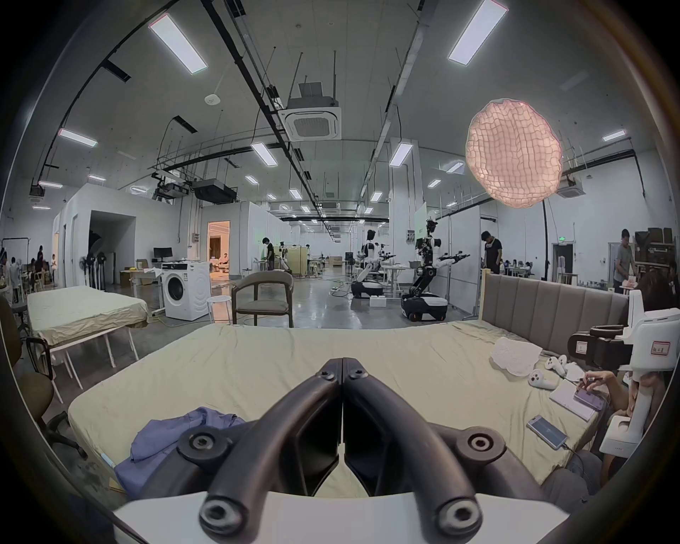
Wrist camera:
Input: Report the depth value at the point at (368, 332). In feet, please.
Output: Roughly 3.9 feet
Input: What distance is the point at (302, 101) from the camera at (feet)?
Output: Roughly 8.3 feet
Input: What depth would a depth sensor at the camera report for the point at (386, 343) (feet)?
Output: Roughly 3.3 feet
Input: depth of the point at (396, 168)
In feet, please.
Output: Roughly 20.6 feet
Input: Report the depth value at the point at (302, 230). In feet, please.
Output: Roughly 27.4 feet
